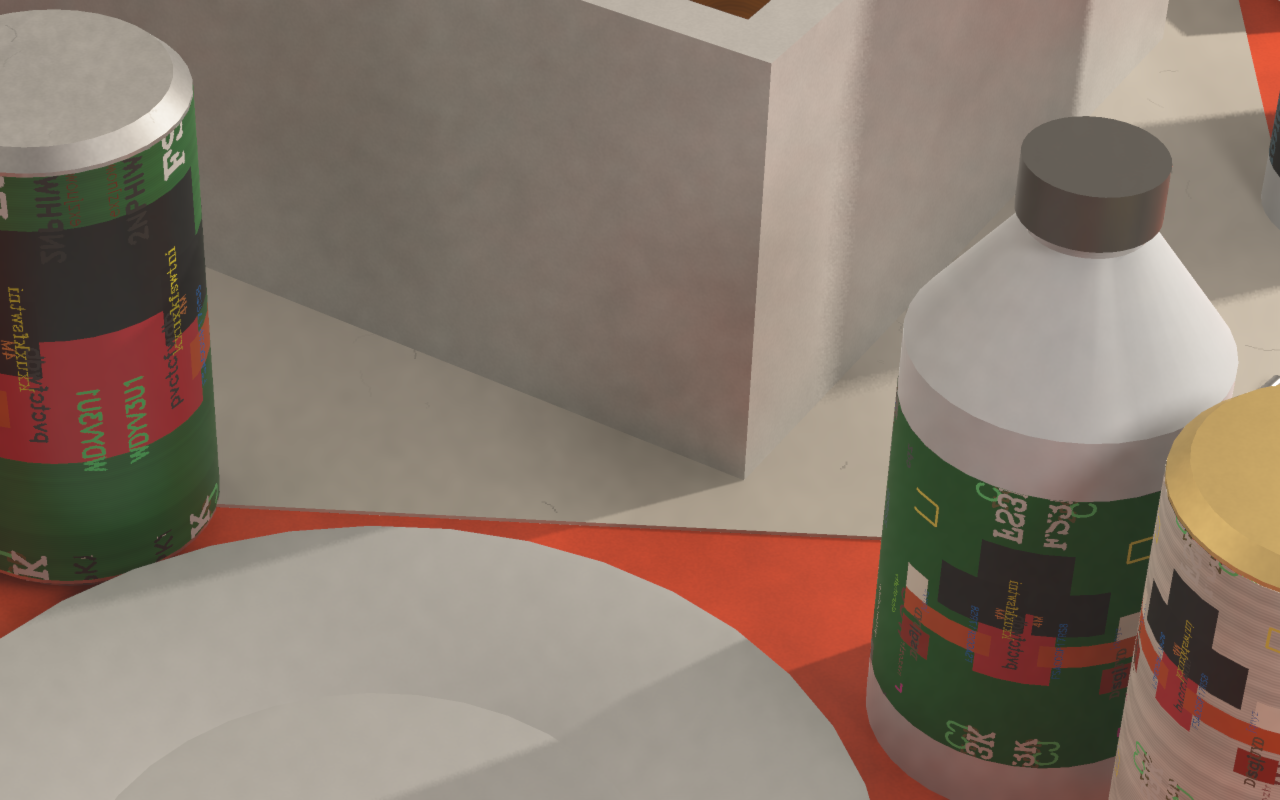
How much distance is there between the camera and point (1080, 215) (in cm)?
60.1

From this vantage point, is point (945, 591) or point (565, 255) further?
point (565, 255)

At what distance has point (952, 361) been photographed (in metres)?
0.621

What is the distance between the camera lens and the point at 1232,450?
0.579 meters

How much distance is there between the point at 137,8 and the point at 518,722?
22.7 centimetres

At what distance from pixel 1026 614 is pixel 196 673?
18.7 cm

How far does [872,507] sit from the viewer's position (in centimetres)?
75.5

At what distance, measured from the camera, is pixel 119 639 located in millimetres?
691

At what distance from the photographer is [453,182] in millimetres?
762

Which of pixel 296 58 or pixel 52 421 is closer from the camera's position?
pixel 52 421

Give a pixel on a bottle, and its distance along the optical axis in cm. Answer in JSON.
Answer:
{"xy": [1036, 473], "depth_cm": 61.6}

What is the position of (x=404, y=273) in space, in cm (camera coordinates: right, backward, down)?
(-6.1, -78.8, -3.3)

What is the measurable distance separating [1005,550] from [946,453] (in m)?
0.024

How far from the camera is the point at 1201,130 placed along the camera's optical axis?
899 mm

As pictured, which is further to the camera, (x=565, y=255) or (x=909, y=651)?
(x=565, y=255)

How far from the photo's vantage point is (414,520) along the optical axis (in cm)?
74.7

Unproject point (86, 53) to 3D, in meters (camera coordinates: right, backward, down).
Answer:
(-0.123, -0.680, -0.077)

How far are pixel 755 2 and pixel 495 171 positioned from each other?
0.389ft
